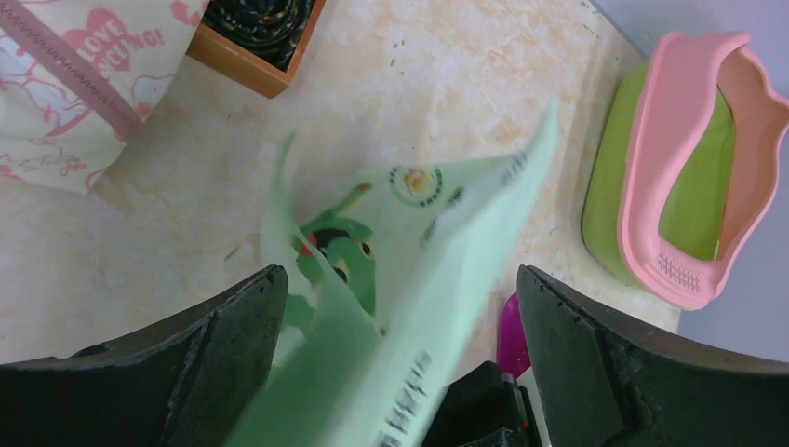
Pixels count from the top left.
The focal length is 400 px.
Will a move to the left bring the gripper farther from the bag seen at column 91, row 51?
A. Yes B. No
Answer:
B
quick depth q: does the purple scoop seen at column 514, row 360 need to go farther from the cam or closer to the cam to get to the bag seen at column 91, row 51?
A. farther B. closer
Answer:
B
Compared to the purple scoop seen at column 514, row 360, is the bag seen at column 91, row 51 more to the left or to the right in this photo?
A. right B. left
Answer:
B
